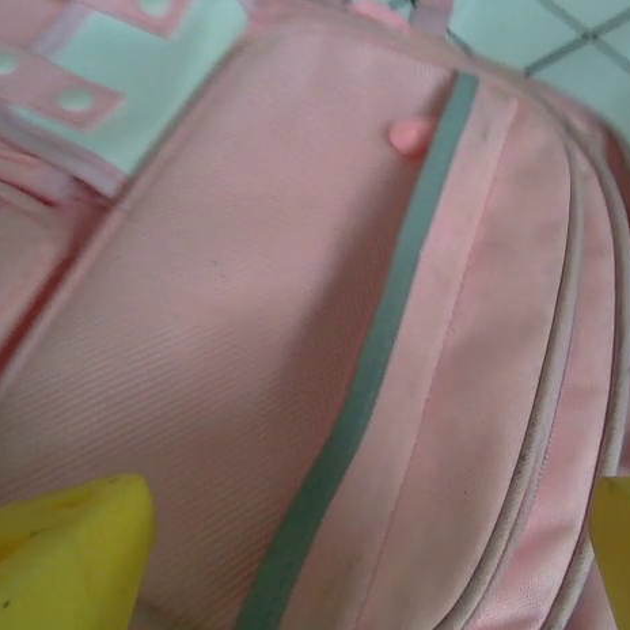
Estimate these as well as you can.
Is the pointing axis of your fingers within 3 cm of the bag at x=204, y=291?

no

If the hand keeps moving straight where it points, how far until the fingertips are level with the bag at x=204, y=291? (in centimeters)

approx. 7.3 cm

